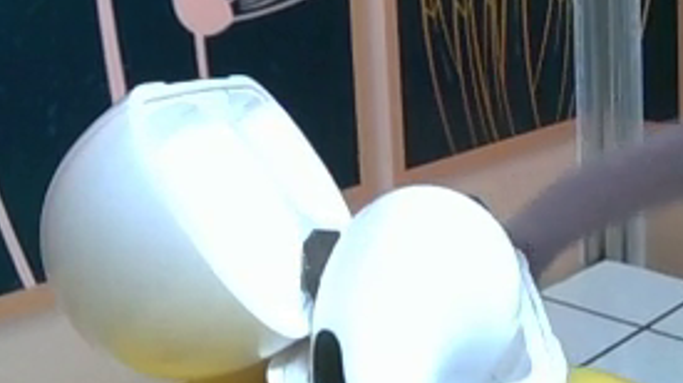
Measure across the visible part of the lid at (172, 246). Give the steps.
Physical size ≈ 2.6 cm
Endpoints: (70, 320), (310, 148)
Apparent size = sqrt((310 - 70)^2 + (320 - 148)^2) = 295 px
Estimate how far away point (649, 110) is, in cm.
84.5
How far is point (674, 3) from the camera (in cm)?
81.4
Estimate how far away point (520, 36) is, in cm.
79.1
